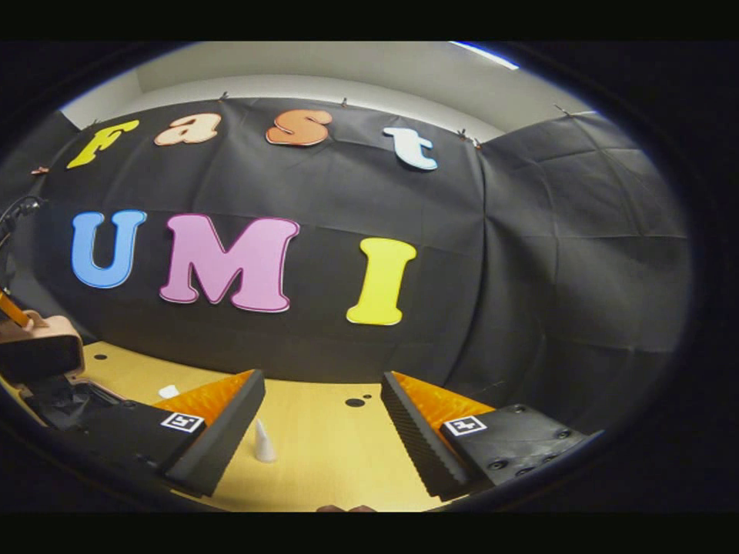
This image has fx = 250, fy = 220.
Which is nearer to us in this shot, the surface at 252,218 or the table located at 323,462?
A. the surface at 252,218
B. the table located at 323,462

B. the table located at 323,462

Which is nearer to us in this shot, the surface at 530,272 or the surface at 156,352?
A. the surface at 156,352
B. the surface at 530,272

A. the surface at 156,352

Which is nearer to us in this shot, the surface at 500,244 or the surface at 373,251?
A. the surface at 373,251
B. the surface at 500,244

A. the surface at 373,251

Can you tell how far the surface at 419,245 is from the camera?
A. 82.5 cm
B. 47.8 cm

A. 82.5 cm

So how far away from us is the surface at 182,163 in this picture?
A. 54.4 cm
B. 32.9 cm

A. 54.4 cm

